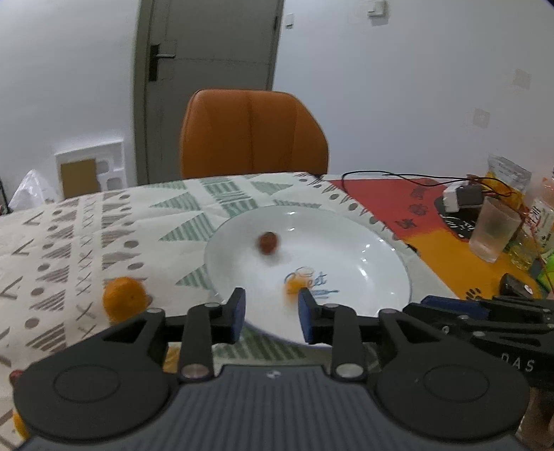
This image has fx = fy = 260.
[INFO] straight-line distance the tabletop seen at column 80, row 221 to the point at column 414, row 252: 472 millimetres
[INFO] the point at column 116, row 94 camera distance: 1148 millimetres
[INFO] range the white plate seen at column 374, row 264 to the point at column 228, row 55: 1560 millimetres
[INFO] camera-to-point at column 167, row 164 distance: 1516 millimetres
[INFO] depth of the tabletop seen at column 80, row 221: 305 millimetres
[INFO] true distance the point at column 205, row 67 to the point at column 167, row 164: 644 millimetres
